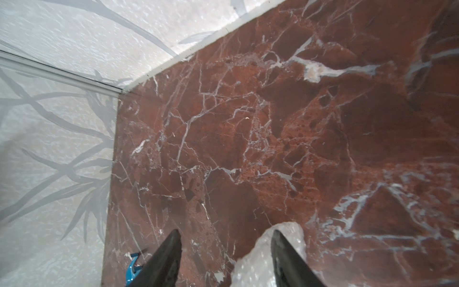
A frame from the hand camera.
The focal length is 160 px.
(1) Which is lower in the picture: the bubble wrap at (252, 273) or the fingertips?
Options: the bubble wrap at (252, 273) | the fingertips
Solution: the bubble wrap at (252, 273)
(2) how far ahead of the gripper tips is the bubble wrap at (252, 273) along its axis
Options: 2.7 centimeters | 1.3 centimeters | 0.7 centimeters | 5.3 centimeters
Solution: 5.3 centimeters
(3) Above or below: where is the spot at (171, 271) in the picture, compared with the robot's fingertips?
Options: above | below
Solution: below
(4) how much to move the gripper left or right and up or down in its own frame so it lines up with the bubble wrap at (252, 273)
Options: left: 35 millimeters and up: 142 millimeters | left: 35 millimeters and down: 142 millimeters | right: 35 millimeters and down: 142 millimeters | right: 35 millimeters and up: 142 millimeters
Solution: right: 35 millimeters and down: 142 millimeters
